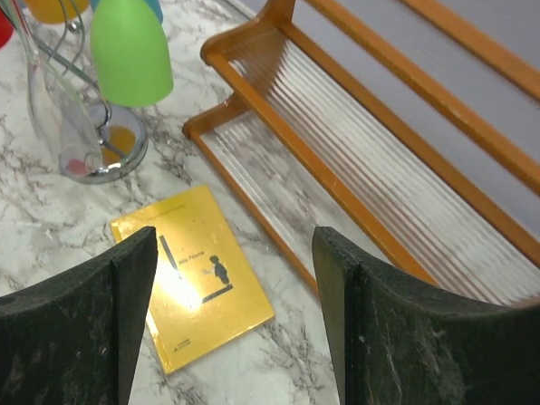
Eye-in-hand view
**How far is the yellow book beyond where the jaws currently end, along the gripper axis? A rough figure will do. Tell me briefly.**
103 millimetres from the fingertips.

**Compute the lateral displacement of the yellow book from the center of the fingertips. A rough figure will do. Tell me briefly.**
Something like 47 millimetres left.

